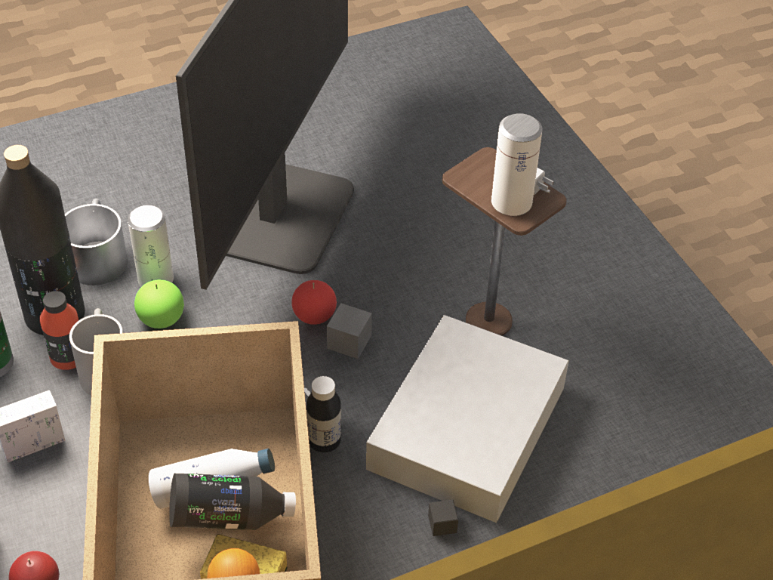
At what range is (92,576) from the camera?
1.471m

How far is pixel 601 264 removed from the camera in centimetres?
205.0

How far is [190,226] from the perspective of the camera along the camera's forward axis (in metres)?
2.088

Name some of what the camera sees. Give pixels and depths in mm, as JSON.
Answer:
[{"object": "mug", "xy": [93, 232], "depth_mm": 2042}, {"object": "can", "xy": [516, 164], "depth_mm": 1663}]

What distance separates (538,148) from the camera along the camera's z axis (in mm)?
1662

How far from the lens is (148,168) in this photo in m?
2.179

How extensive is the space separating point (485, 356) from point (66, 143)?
83.6 cm

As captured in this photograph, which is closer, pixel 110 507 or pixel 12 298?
pixel 110 507

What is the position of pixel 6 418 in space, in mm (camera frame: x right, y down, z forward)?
(-492, 166, 1731)

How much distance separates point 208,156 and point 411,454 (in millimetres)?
460

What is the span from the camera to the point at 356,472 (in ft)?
5.837

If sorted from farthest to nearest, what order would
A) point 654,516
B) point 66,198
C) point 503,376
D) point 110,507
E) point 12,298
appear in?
point 66,198, point 12,298, point 503,376, point 110,507, point 654,516

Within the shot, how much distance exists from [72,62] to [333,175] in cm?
155.0

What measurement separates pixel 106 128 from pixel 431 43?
1.982 feet

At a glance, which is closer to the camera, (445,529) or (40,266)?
(445,529)

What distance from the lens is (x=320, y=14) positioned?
201.4 cm

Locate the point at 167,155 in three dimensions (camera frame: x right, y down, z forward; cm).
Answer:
(-36.1, -22.2, 220.1)

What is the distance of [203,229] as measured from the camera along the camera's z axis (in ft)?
5.727
